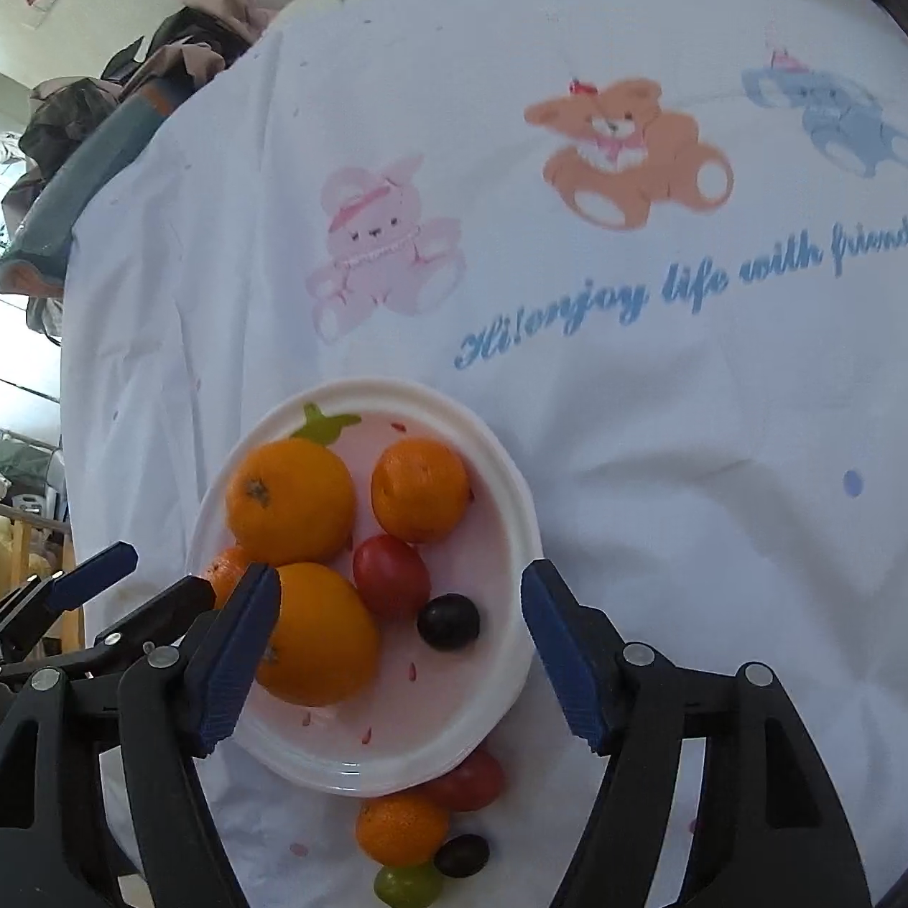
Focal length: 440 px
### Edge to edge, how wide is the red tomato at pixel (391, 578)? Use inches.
Roughly 1.2 in

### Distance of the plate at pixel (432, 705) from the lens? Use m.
Roughly 0.166 m

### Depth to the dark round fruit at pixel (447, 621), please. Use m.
Roughly 0.165 m

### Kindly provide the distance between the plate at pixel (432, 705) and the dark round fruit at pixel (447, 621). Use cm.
Roughly 4.1 cm

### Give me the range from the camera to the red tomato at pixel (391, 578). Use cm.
Roughly 17.4 cm

